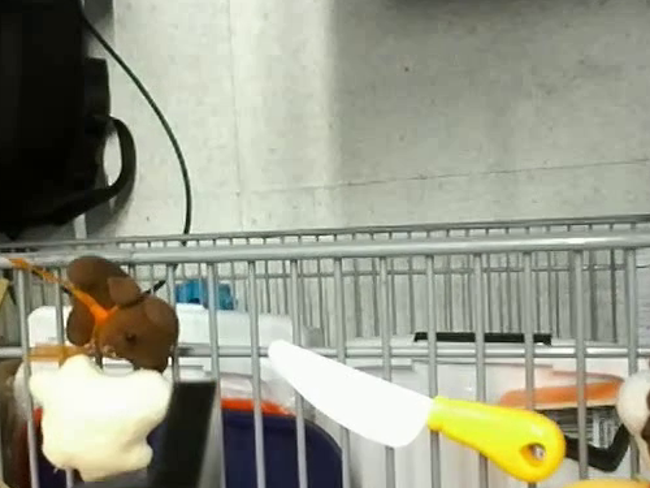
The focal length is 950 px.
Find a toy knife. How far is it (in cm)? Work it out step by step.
Location: (373, 407)
Opposite edges: (285, 379), (563, 457)
Span in pixels = √((563 − 285)² + (457 − 379)²) = 289 px
True span ≈ 12.3 cm
Distance = focal length × true span ÷ span in pixels = 950 × 12.3 ÷ 289 = 40.4 cm
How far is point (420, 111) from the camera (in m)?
1.113
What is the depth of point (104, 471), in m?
0.437
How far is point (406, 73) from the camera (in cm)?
111.4
